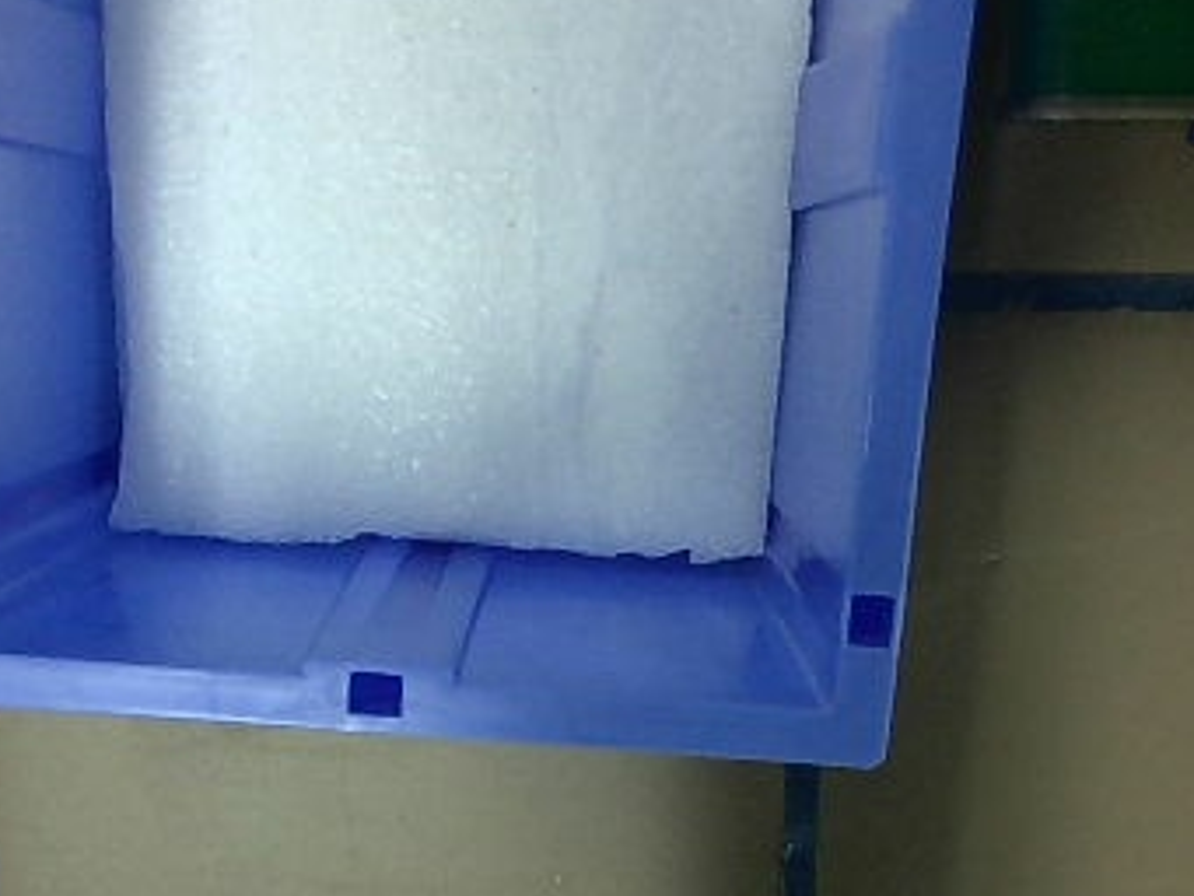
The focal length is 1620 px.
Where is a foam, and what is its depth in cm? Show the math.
Pixel: (456, 68)
Endpoints: (113, 170), (785, 184)
Apparent span = sqrt((785 - 113)^2 + (184 - 170)^2) = 672 px
Physical span: about 15.9 cm
Distance from the camera = focal length * physical span / apparent span = 1620 * 15.9 / 672 = 38.3 cm
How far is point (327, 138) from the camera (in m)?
0.383
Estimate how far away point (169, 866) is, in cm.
46.9
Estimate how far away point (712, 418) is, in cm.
40.2
